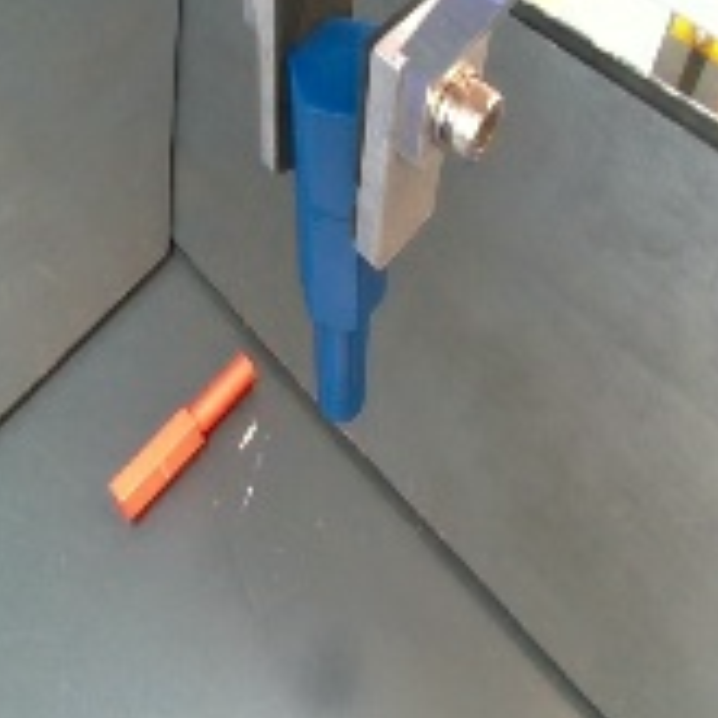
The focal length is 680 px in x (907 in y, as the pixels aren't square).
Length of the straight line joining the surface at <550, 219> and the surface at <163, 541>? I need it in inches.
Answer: 9.8 inches
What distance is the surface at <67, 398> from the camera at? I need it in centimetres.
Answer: 42.5 centimetres
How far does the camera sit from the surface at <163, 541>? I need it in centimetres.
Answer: 38.8 centimetres
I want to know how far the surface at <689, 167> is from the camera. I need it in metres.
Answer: 0.309 metres
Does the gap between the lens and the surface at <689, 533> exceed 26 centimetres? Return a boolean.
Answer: True
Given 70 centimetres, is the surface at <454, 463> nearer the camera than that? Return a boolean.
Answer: True
